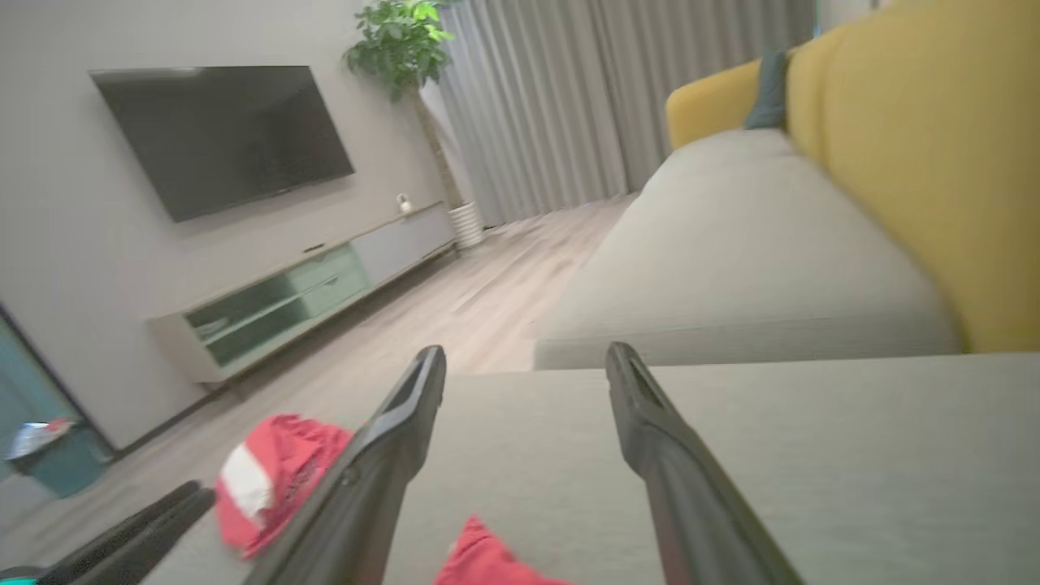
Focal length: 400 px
Prompt: The yellow upholstered cushion at [933, 78]: which way does the plant have to move to get there, right or left?
Response: right

Prompt: If you use the TV as a reference, is the yellow upholstered cushion at [933, 78] on the left or the right in the photo?
Response: right

Prompt: Against the red cloth at [276, 465], is the yellow upholstered cushion at [933, 78] positioned right or left in this shot?
Response: right

